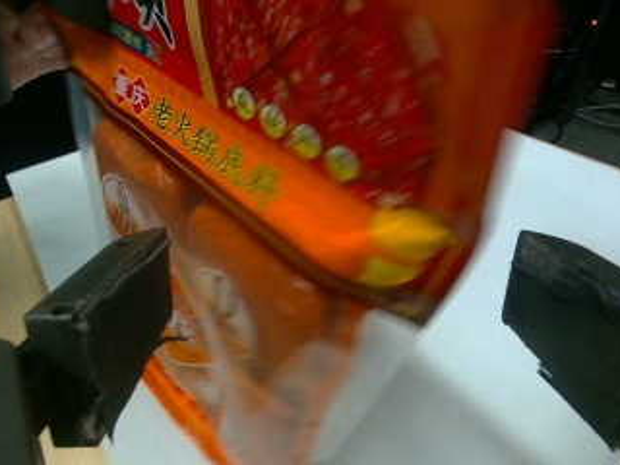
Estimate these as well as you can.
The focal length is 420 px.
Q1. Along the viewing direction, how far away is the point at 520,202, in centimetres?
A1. 39.6 cm

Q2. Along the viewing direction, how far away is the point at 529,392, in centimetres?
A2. 25.9 cm

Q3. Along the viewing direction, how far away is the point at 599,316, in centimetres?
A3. 7.1 cm

